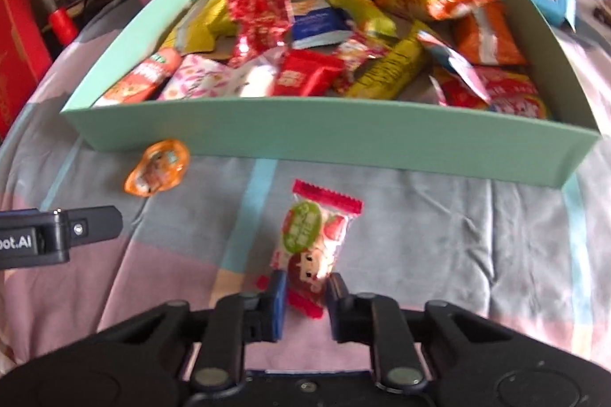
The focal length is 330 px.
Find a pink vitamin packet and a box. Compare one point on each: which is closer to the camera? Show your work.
Pink vitamin packet: at (315, 227), depth: about 14.7 cm
Box: at (356, 132), depth: about 17.5 cm
Comparison: 14.7 < 17.5
Closer to the camera: pink vitamin packet
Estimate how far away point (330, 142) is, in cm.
18.7
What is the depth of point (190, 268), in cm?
18.6
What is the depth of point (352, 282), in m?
0.170
